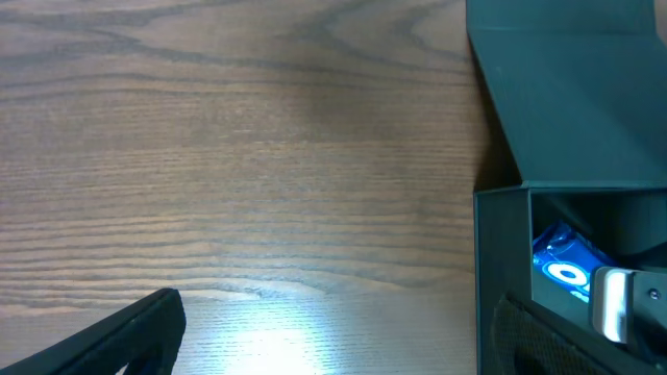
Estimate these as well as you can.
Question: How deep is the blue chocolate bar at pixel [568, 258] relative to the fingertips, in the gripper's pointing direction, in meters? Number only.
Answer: 0.159

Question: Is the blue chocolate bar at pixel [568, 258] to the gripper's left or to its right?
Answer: right

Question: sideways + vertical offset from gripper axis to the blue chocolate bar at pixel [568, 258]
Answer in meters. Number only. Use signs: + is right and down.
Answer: 0.198, 0.107

